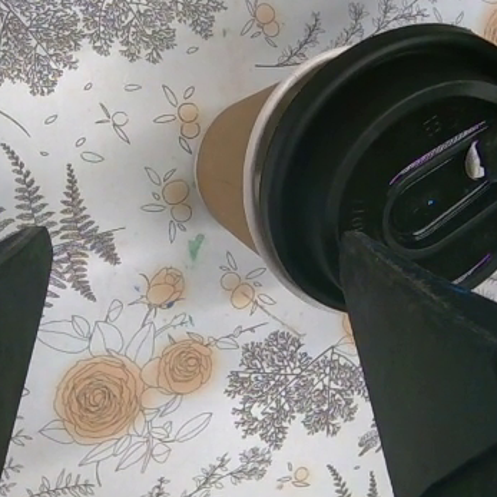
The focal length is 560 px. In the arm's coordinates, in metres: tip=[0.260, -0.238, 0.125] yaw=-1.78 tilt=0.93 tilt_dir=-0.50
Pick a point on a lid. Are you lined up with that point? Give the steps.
Lid: pixel (370, 143)
Spot straight below the gripper: (111, 216)
Error right in the image ≈ 0.038 m
Error up in the image ≈ 0.027 m
Image right, in the arm's axes = (cos(yaw), sin(yaw)) = (cos(-1.78), sin(-1.78)) = (-0.208, -0.978)
Image up, in the arm's axes = (-sin(yaw), cos(yaw)) = (0.978, -0.208)
Move = error right × image right + error up × image up = 0.038 × (-0.208, -0.978) + 0.027 × (0.978, -0.208) = (0.019, -0.043) m
New position = tip + move = (0.260, -0.238) + (0.019, -0.043) = (0.279, -0.281) m
Length of the move = √(0.019² + (-0.043)²) = 0.047 m
Lined up (within 0.02 m)? 0.047 ≥ 0.02, so no
